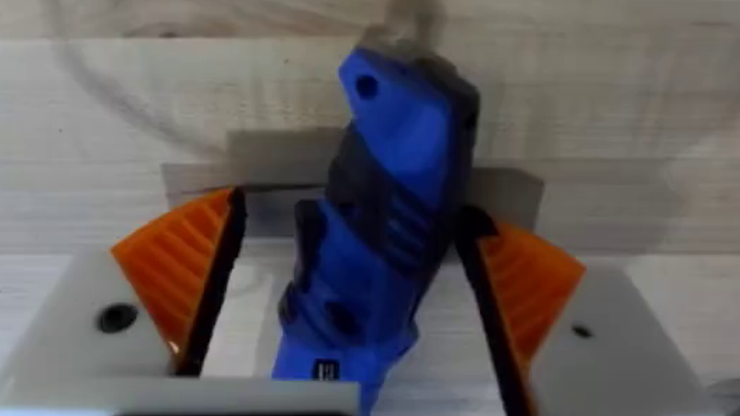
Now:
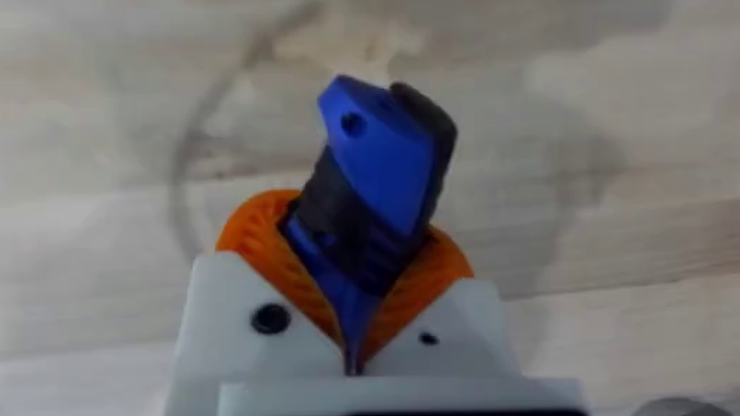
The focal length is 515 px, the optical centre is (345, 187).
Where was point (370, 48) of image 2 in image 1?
out of view
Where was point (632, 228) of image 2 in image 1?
out of view
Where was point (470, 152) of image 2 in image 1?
[611, 34]
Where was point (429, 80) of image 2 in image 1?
out of view
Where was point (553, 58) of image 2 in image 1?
out of view
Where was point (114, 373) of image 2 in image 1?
[40, 284]
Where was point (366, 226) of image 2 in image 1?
moved
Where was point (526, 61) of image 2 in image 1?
out of view
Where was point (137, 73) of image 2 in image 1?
out of view
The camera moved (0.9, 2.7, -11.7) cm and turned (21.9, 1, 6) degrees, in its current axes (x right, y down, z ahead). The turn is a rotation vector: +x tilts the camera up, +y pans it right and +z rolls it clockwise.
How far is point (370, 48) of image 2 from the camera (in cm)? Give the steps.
In image 1: out of view, so can't triangulate
Depth by eye ~ 27.2 cm
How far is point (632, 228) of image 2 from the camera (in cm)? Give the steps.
In image 1: out of view, so can't triangulate
Depth by eye ~ 29.9 cm
